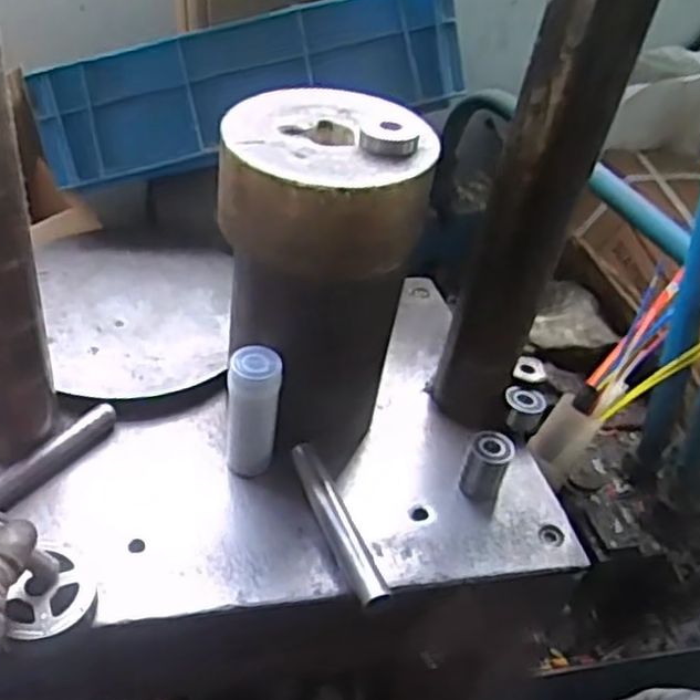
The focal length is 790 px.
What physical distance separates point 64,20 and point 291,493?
702mm

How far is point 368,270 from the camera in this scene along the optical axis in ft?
1.82

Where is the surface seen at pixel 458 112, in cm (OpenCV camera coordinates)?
(13.0, -29.4, 103.8)

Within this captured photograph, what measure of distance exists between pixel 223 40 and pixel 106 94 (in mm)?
129

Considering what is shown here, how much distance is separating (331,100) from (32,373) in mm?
303

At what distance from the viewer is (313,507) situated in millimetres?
608

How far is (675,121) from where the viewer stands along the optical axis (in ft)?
4.01

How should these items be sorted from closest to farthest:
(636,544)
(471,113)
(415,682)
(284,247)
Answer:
(284,247)
(636,544)
(415,682)
(471,113)

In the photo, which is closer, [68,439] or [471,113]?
[68,439]

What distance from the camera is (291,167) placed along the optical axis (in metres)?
0.51

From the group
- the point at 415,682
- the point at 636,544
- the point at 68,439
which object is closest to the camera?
the point at 68,439

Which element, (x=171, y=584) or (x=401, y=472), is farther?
(x=401, y=472)

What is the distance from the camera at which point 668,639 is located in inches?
32.05

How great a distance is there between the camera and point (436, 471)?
68.8cm

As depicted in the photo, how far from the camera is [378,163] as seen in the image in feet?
1.74

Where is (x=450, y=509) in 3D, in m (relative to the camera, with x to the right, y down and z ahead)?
(0.080, 0.131, 0.649)

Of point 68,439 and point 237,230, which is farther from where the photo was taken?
point 68,439

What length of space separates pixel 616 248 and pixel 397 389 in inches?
25.02

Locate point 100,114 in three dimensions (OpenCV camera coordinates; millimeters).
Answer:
(-251, -235, 786)

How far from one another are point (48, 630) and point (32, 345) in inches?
8.17

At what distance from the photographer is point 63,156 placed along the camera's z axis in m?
0.80

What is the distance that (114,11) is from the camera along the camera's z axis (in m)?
1.00

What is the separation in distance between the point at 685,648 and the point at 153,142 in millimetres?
738
